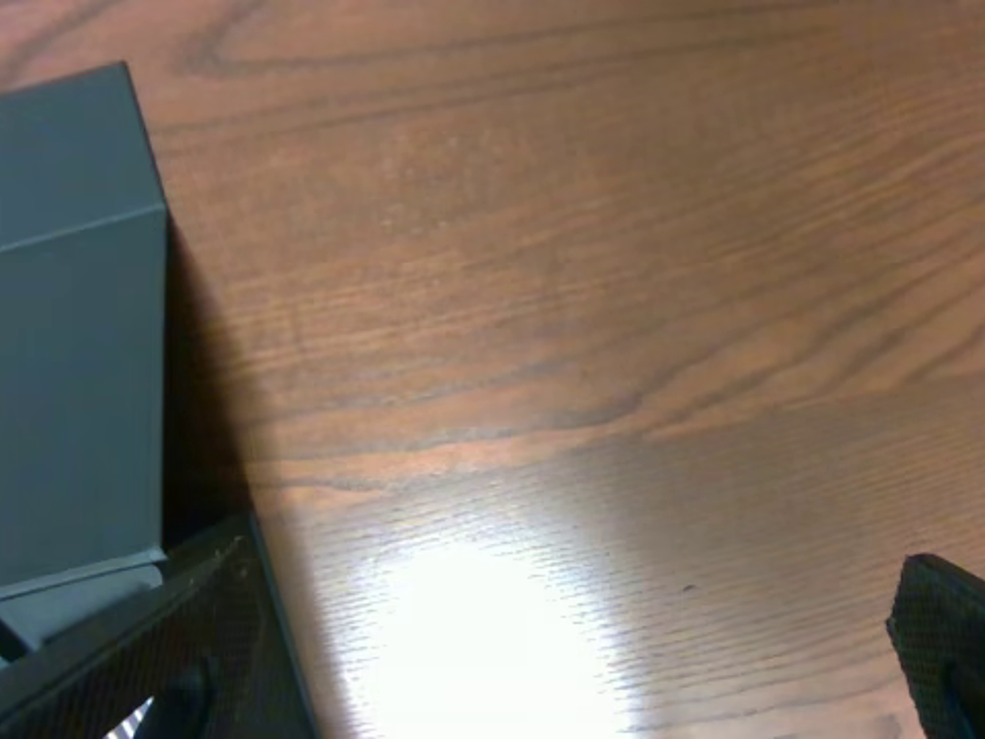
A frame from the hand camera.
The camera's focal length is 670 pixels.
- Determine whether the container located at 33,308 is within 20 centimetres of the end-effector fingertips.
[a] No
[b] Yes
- [a] No
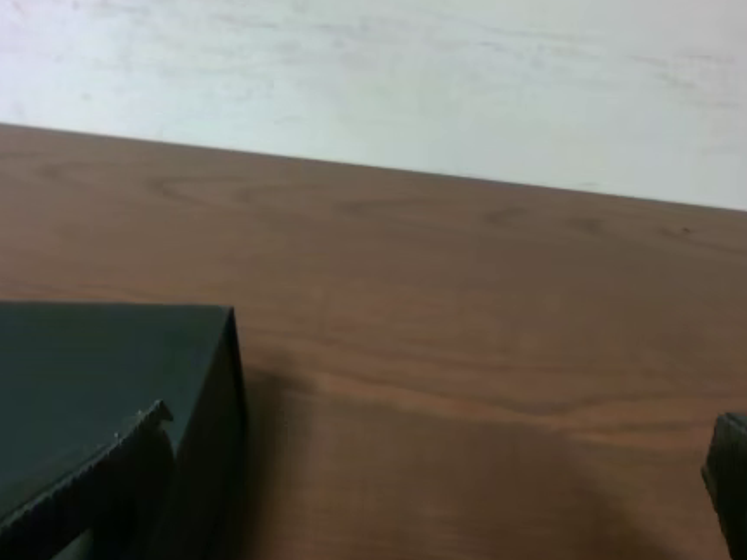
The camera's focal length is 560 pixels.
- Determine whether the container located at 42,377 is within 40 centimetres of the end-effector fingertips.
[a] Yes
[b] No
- [a] Yes
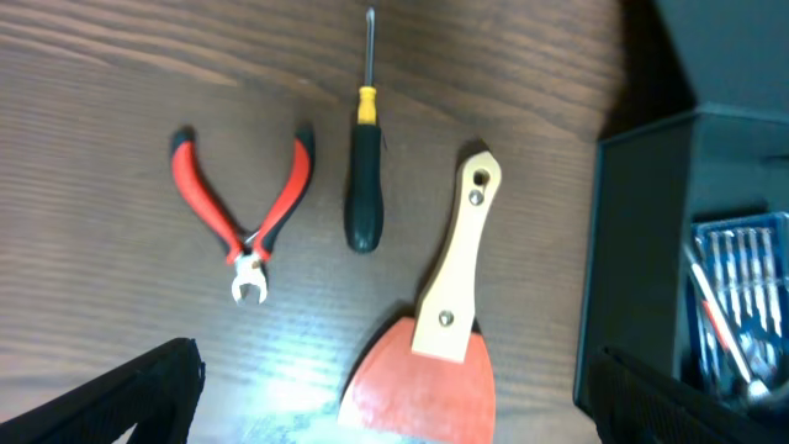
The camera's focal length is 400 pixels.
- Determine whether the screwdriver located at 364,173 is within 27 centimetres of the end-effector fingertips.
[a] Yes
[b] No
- [a] Yes
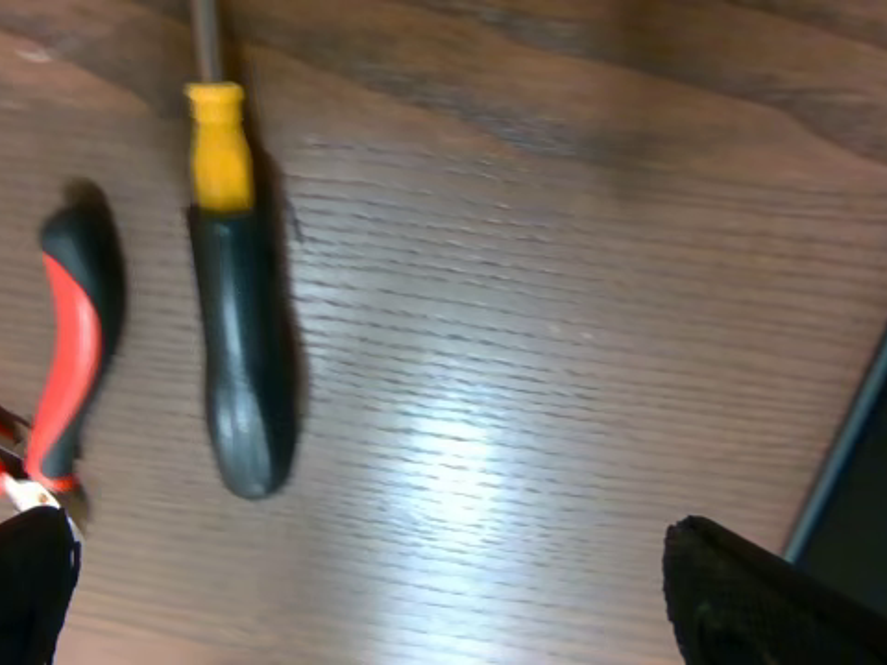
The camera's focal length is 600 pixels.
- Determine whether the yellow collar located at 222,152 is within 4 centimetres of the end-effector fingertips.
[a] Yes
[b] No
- [b] No
